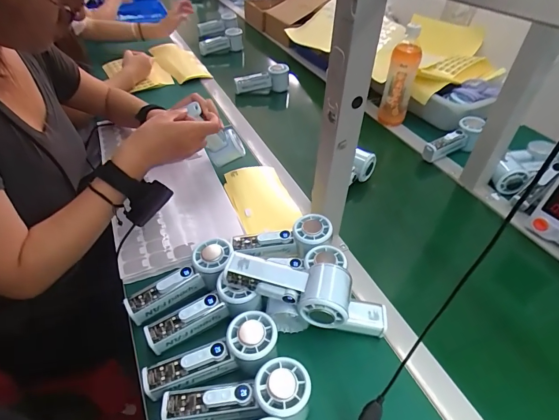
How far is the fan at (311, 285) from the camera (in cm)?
41.7
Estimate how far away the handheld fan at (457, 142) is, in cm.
75.7
